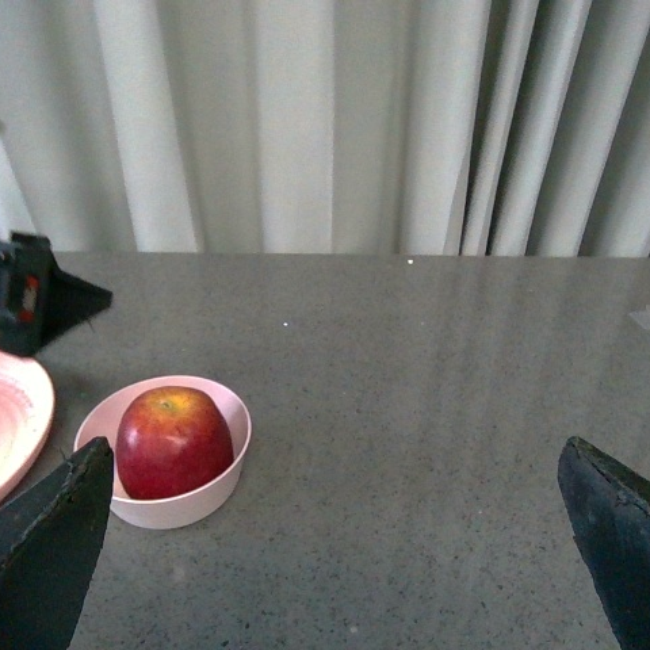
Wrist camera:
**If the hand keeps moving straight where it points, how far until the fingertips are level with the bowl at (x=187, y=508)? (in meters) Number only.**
0.170

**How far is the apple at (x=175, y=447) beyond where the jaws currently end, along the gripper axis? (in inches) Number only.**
7.1

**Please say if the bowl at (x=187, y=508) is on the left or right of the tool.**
left

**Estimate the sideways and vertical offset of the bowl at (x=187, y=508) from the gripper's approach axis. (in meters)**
left: 0.076, down: 0.206

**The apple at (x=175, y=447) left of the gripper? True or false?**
true

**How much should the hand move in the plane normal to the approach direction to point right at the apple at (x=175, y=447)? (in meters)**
left: 0.081, down: 0.163

